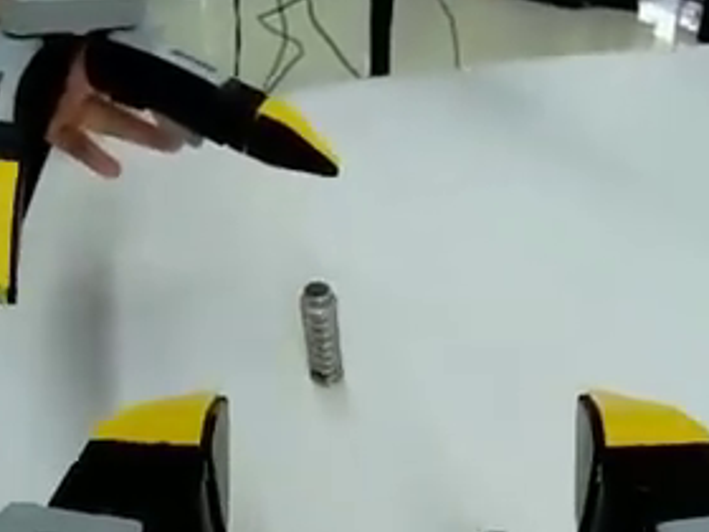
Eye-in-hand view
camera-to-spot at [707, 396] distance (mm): 229
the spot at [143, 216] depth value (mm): 387
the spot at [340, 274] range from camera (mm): 330
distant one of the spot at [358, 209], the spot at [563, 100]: spot at [563, 100]
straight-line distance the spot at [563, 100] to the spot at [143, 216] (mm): 454
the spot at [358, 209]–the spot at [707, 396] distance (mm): 264
